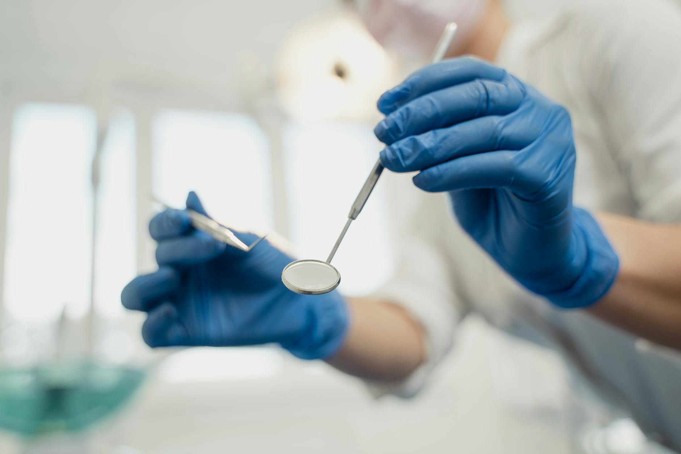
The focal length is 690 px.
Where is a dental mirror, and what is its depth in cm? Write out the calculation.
Location: (324, 270)
Opposite edges: (301, 292), (455, 24)
Apparent size = √((455 − 301)² + (292 − 24)²) = 309 px
Physical size ≈ 14.3 cm
Depth = focal length × physical size / apparent size = 690 × 14.3 / 309 = 31.9 cm
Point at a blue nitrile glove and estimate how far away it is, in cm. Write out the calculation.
Location: (501, 174)
Opposite edges: (415, 74), (603, 294)
Apparent size = √((603 − 415)² + (294 − 74)²) = 289 px
Physical size ≈ 15.7 cm
Depth = focal length × physical size / apparent size = 690 × 15.7 / 289 = 37.5 cm
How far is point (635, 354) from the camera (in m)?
0.502
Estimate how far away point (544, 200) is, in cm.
37.4
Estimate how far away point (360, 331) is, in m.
0.512
